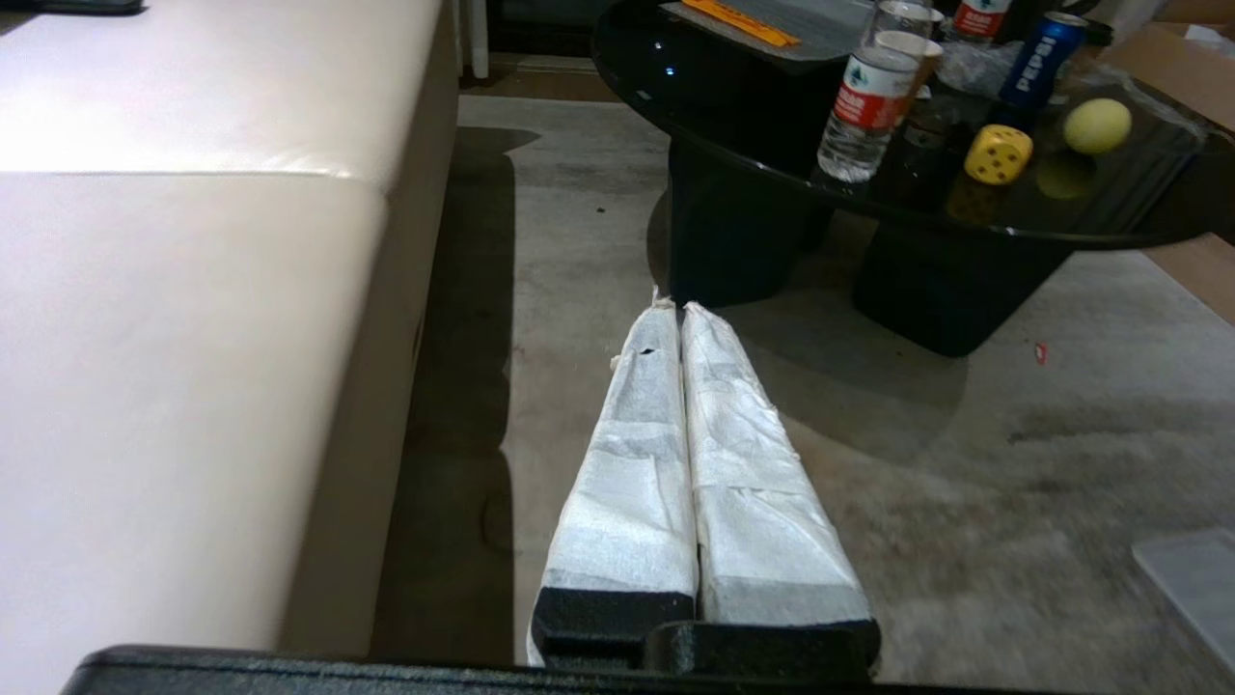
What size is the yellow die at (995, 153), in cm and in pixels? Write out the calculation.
Actual size: about 6.0 cm
Opposite edges: (973, 143), (1024, 167)
Size in the image = sqrt((1024 - 973)^2 + (167 - 143)^2) = 56 px
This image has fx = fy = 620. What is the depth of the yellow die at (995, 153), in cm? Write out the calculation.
Depth = focal length * actual size / size in the image = 620 * 6.0 / 56 = 66.4 cm
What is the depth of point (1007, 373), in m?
1.13
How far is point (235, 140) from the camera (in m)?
0.63
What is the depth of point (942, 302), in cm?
108.9
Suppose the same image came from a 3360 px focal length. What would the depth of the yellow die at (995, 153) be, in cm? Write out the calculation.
Depth = focal length * actual size / size in the image = 3360 * 6.0 / 56 = 360.0 cm
